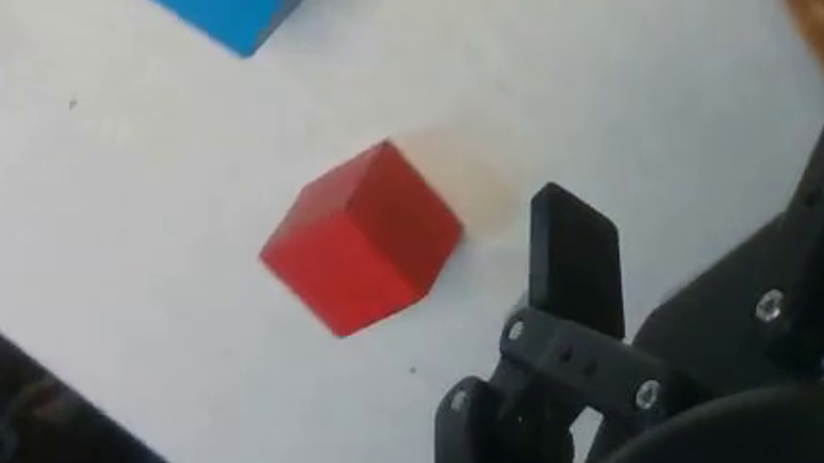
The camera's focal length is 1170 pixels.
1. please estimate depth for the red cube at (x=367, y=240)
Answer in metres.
0.434
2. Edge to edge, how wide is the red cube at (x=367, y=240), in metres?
0.066
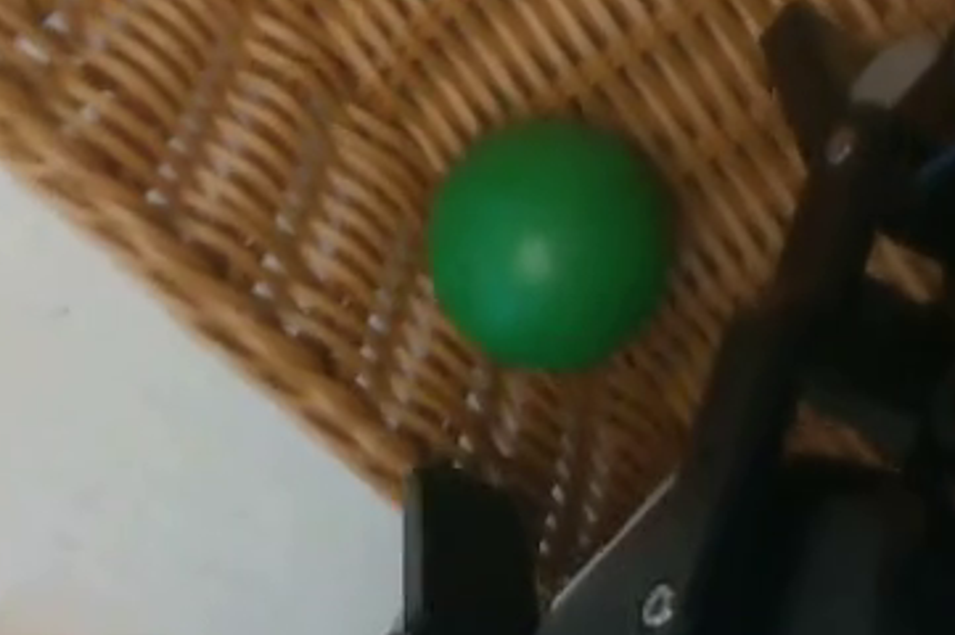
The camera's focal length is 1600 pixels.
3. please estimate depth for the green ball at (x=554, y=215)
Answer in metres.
0.268
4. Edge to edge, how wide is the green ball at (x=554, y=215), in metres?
0.042
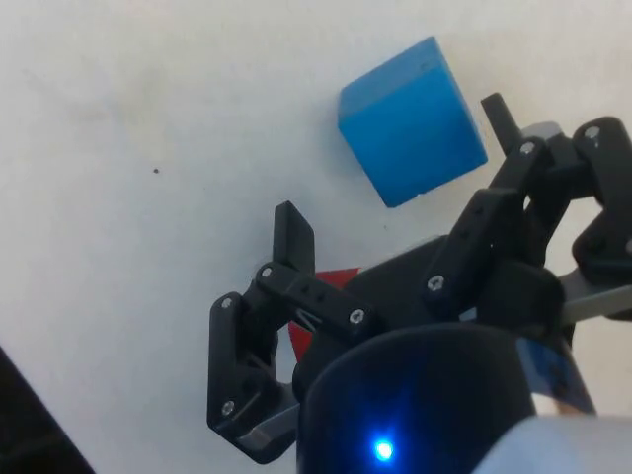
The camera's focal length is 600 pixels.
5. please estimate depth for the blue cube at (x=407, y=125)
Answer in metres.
0.256
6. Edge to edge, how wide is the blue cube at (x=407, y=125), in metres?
0.051
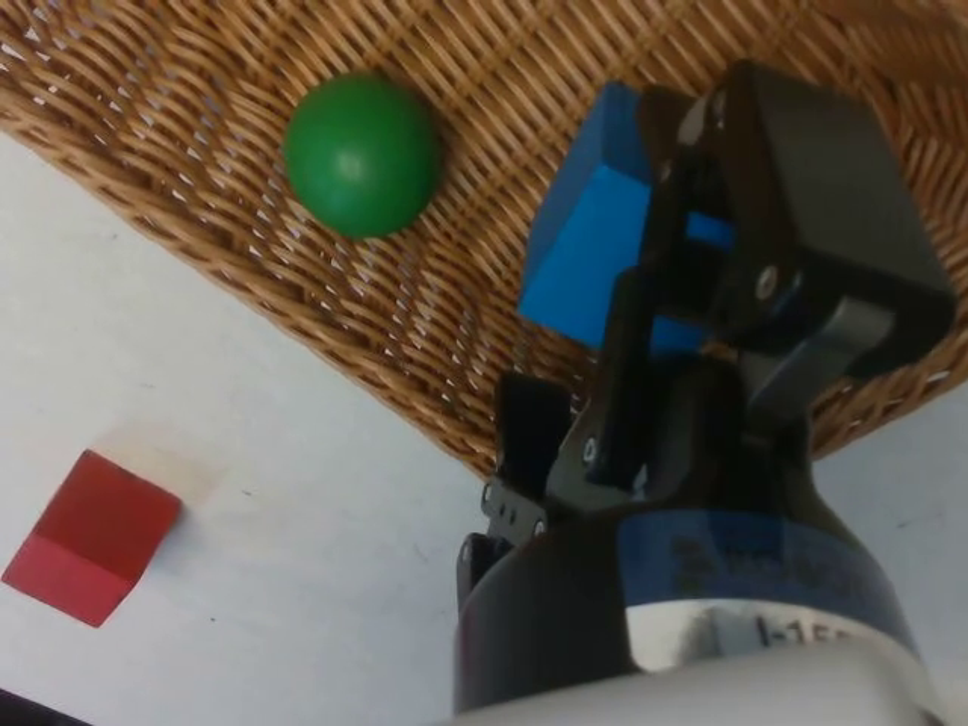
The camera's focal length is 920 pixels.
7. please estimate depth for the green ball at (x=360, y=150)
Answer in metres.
0.243
